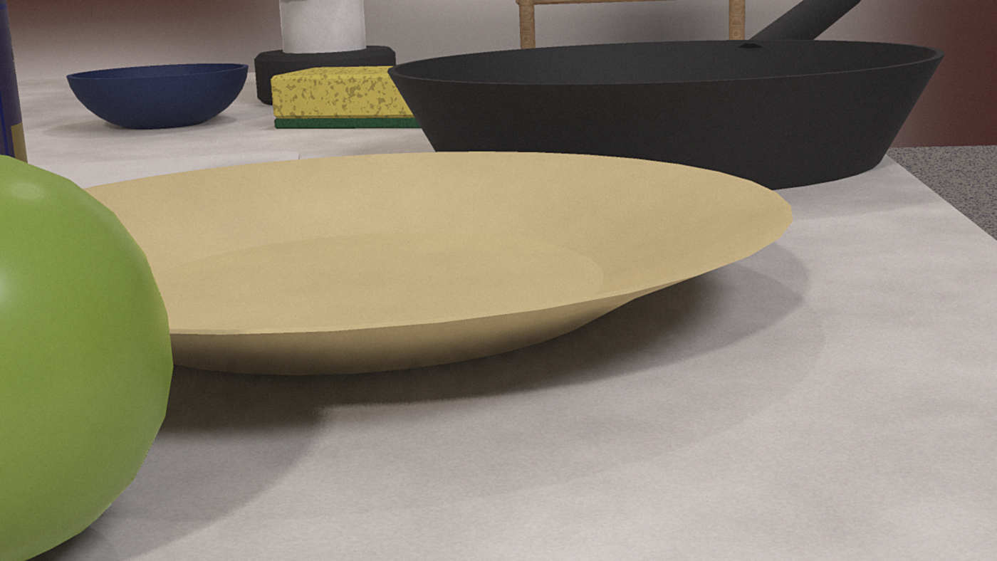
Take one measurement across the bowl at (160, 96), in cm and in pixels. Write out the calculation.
Physical size ~ 9.4 cm
Endpoints: (80, 101), (240, 92)
Size in pixels = sqrt((240 - 80)**2 + (101 - 92)**2) = 160 px
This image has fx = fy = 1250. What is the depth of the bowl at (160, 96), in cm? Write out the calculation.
Distance from the camera = focal length * physical size / size in pixels = 1250 * 9.4 / 160 = 73.4 cm
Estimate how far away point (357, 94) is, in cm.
71.4
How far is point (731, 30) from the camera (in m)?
2.18
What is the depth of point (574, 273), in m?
0.34
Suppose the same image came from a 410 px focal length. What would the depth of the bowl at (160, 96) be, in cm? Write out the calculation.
Distance from the camera = focal length * physical size / size in pixels = 410 * 9.4 / 160 = 24.1 cm
